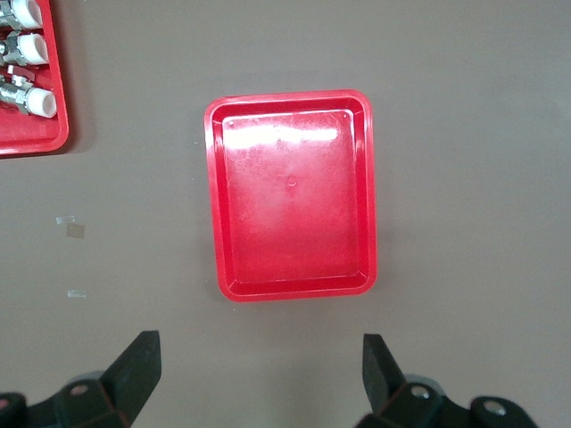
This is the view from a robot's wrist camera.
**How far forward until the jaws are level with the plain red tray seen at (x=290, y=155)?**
around 42.8 centimetres

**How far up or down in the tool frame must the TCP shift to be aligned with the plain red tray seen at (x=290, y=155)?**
up 11.1 centimetres

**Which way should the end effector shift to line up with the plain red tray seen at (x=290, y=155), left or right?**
right

